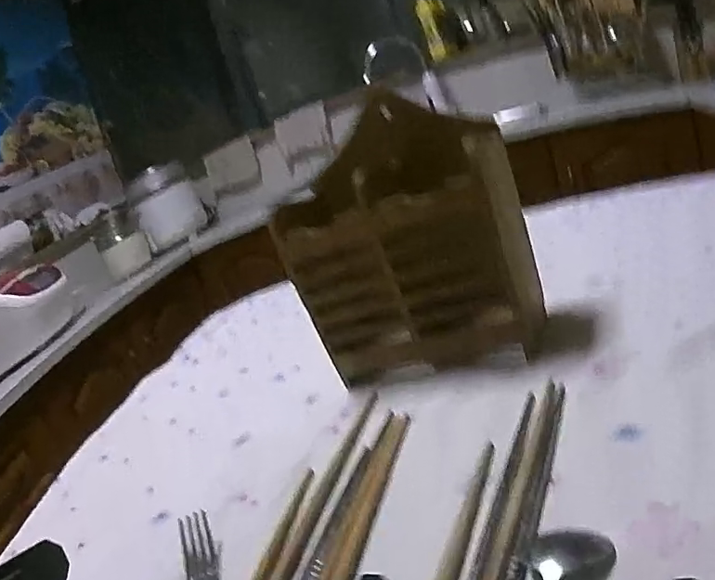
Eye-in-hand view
What's the camera's distance to point [330, 301]?
Answer: 38.3 cm
Who's farther from the camera here, point [412, 172] or point [630, 13]?
Answer: point [630, 13]
Camera-to-point [487, 184] range?
Answer: 31.3 cm
Quick one: depth of point [353, 148]?
Answer: 40.3 cm
